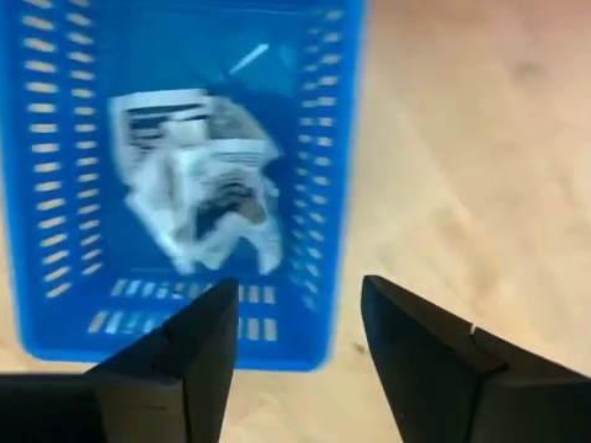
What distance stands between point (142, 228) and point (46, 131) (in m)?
0.064

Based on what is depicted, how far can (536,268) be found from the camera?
212 mm

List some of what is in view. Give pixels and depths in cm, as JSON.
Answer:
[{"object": "blue tray", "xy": [37, 185], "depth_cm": 13.3}]

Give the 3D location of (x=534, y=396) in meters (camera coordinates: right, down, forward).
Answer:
(0.028, 0.021, 0.050)

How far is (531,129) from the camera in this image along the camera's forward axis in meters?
0.194

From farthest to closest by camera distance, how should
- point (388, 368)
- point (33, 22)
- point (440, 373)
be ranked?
1. point (33, 22)
2. point (388, 368)
3. point (440, 373)

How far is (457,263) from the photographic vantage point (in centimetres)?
20.8

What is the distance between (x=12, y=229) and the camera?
0.417ft

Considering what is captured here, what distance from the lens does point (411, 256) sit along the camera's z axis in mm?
204

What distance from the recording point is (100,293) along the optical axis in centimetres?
17.0

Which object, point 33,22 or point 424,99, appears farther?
point 424,99

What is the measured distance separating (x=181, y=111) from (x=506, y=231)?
6.51 inches

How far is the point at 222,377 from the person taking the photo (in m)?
0.081

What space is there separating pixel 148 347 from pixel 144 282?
0.130 meters

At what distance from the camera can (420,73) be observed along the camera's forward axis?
184 mm

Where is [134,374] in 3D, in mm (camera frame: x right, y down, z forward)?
(-23, 22, 55)

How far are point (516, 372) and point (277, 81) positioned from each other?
14.8 centimetres

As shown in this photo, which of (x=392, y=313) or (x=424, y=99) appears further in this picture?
(x=424, y=99)
